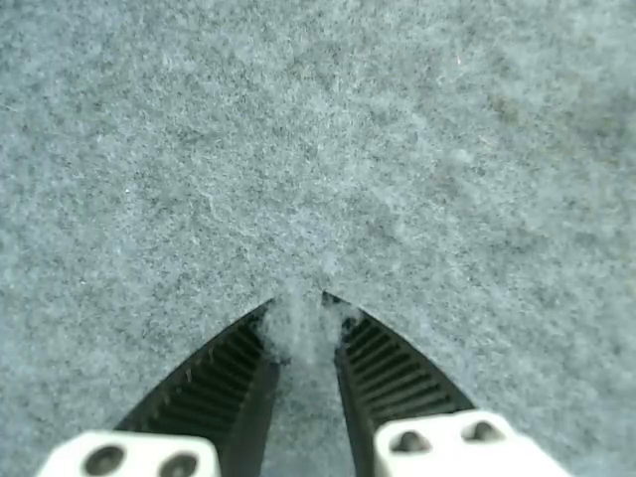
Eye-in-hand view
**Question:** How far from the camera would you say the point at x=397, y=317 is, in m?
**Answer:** 0.133

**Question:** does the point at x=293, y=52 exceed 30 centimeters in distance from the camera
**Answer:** no

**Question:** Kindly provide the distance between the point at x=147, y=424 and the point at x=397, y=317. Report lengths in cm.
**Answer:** 7.6

